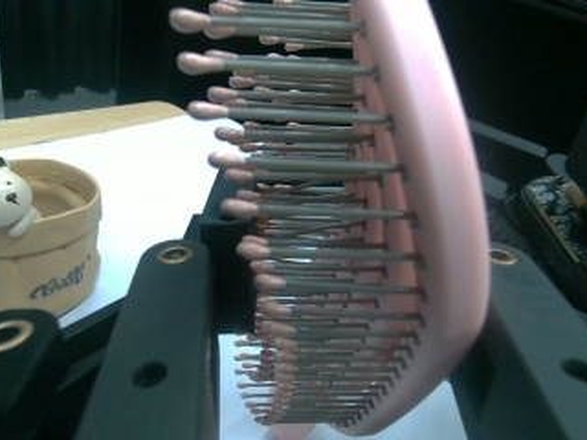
Calculate the distance from the surface at [17, 239] to the surface at [353, 312]. I need it in m. 0.191 metres.
distance from camera to the surface at [575, 420]? I need it in m. 0.045 metres.
Camera distance of the surface at [83, 327]? I need it in m. 0.069 metres.
Is the surface at [17, 239] set back farther from the camera than the surface at [112, 244]? (Y/N) N.
